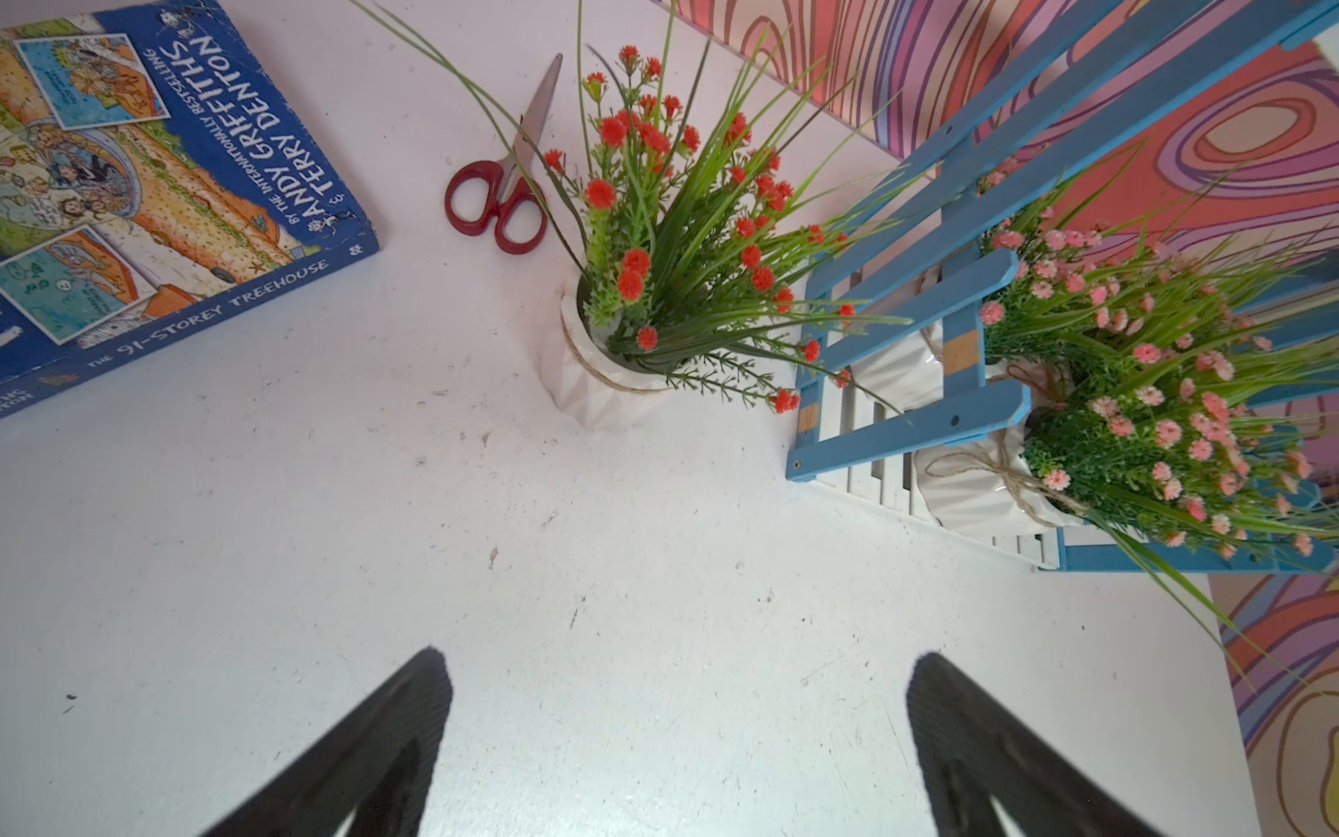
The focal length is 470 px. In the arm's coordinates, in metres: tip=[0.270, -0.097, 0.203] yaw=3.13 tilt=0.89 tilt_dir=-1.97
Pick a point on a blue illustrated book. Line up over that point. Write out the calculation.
Blue illustrated book: at (144, 179)
Going straight down, the gripper lands at: (525, 618)
Gap right in the picture ≈ -0.196 m
Gap up in the picture ≈ 0.185 m
Picture right, in the arm's axes = (cos(yaw), sin(yaw)) = (cos(3.13), sin(3.13)) = (-1.000, 0.012)
Picture up, in the arm's axes = (-sin(yaw), cos(yaw)) = (-0.012, -1.000)
Move = gap right * picture right + gap up * picture up = -0.196 * (-1.000, 0.012) + 0.185 * (-0.012, -1.000) = (0.194, -0.187) m
Goal = tip + move = (0.270, -0.097) + (0.194, -0.187) = (0.464, -0.284) m
Length of the move = sqrt(0.194^2 + (-0.187)^2) = 0.269 m
Lined up already (within 0.02 m)? 0.269 >= 0.02, so no
